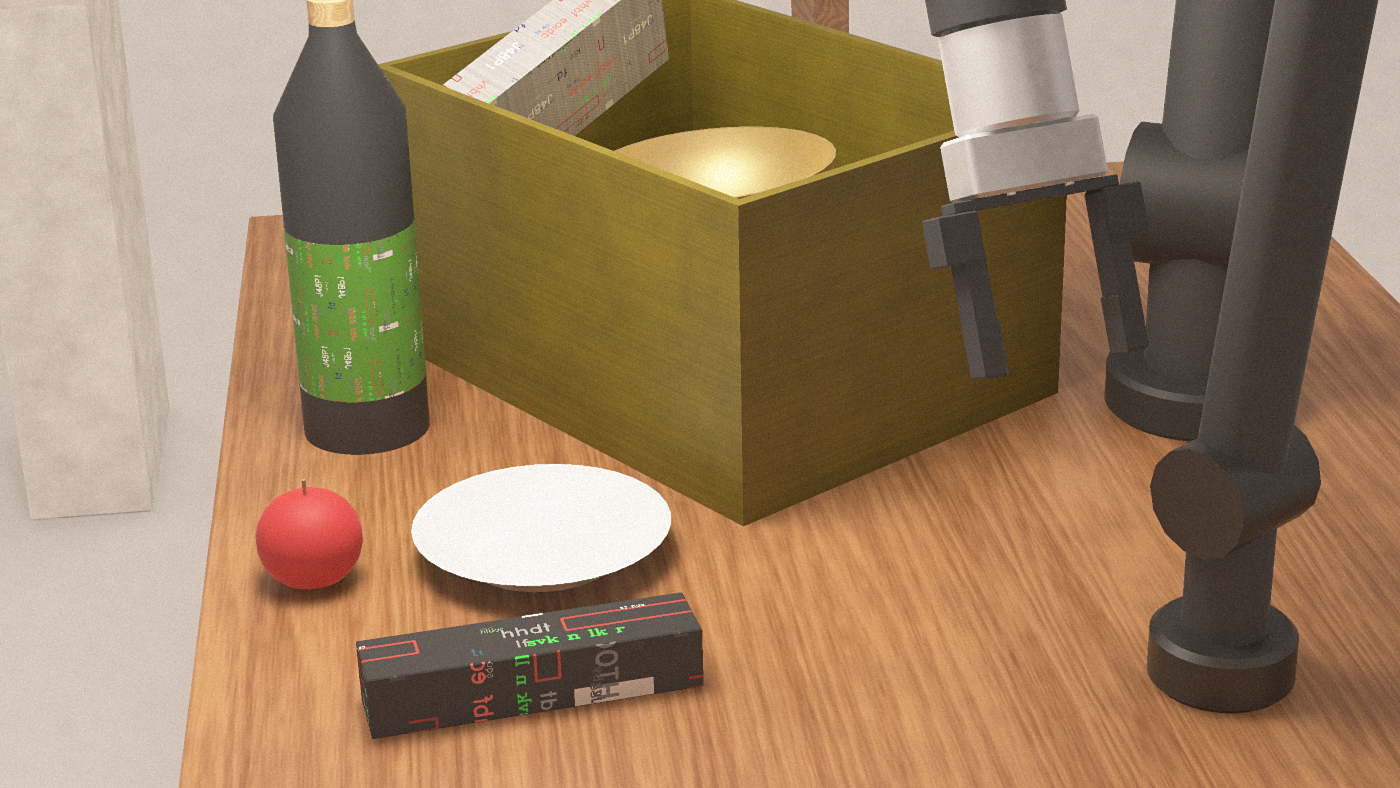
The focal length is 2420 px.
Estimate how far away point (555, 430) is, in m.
1.699
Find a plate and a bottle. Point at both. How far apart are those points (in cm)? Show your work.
Plate: at (541, 526), depth ≈ 156.0 cm
Bottle: at (350, 243), depth ≈ 160.5 cm
Gap in the image plane ≈ 22.6 cm
Depth gap = 160.5 − 156.0 = 4.5 cm
Total distance = √(gap in the image plane² + depth gap²) = √(22.6² + 4.5²) = 23.0 cm
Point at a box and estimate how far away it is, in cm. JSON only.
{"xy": [569, 61], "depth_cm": 173.1}
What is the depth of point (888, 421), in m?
1.624
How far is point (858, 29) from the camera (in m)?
5.269
